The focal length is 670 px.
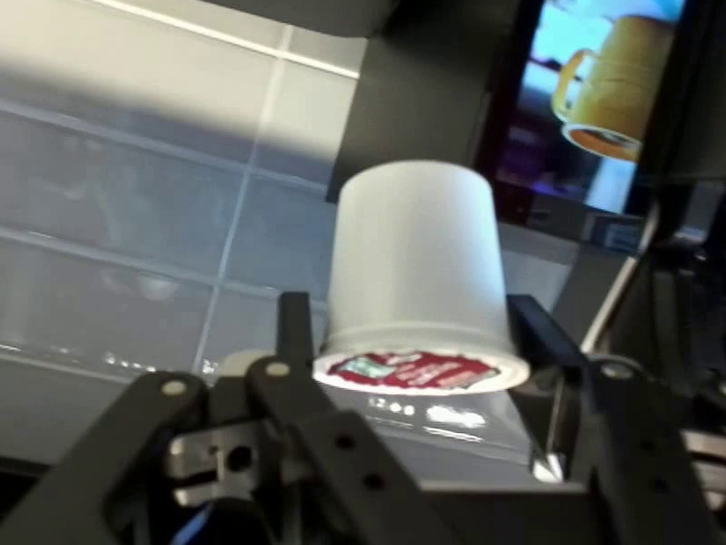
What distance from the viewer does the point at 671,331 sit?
0.907 ft

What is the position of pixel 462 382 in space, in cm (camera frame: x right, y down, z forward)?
(2.4, 2.7, 16.6)

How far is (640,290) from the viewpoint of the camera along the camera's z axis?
0.286m

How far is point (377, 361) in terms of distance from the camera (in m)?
0.155

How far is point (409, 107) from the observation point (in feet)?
1.116

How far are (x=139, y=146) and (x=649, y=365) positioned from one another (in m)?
0.439

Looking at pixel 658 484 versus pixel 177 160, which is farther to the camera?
pixel 177 160

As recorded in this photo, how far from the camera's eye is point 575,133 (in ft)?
0.880

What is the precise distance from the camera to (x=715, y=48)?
0.891 feet

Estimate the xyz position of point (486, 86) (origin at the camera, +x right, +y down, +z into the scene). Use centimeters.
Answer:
(4.6, -7.1, 25.9)

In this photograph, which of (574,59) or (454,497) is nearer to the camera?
(454,497)

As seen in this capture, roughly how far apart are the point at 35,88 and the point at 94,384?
260mm

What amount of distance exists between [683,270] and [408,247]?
0.171 metres

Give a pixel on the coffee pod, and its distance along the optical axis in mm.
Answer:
[419,251], 158 mm

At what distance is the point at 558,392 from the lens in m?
0.138

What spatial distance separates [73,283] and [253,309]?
160 mm

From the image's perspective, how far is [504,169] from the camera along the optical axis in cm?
26.2

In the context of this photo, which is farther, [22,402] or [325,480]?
[22,402]

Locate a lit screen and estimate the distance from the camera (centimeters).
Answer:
(603, 68), 26.8 centimeters
